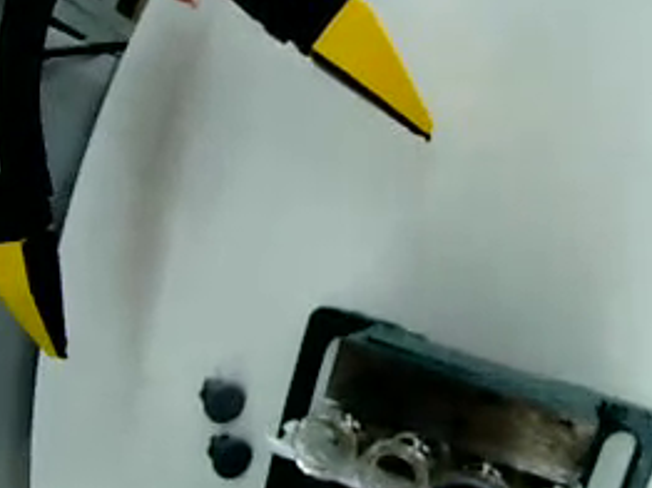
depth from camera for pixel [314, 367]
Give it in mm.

Its depth is about 201 millimetres.

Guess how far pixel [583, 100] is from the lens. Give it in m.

Estimated at 0.17 metres.

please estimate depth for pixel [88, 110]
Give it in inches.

It's about 11 inches away.

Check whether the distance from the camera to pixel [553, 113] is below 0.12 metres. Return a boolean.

false

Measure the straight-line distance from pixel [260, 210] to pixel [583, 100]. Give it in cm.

About 14 centimetres, straight-line.

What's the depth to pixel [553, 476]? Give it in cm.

Maybe 12 centimetres.

